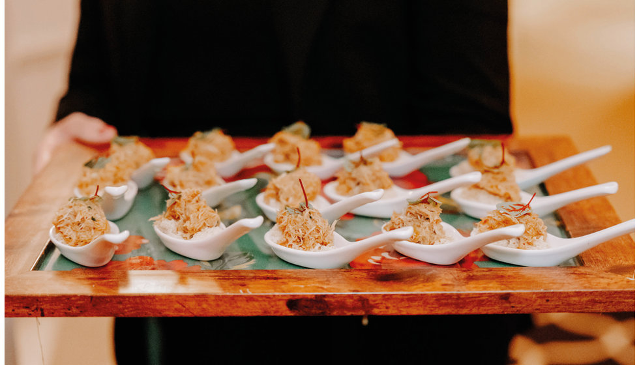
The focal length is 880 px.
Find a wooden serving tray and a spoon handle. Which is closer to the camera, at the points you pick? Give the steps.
Wooden serving tray: pixel (315, 286), depth ≈ 60.7 cm
Spoon handle: pixel (559, 167), depth ≈ 76.3 cm
Depths: 60.7 < 76.3
Closer: wooden serving tray
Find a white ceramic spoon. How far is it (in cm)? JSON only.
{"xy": [536, 203], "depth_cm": 71.1}
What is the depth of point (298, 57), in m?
0.897
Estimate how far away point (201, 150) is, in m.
0.812
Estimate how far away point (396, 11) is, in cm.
92.2
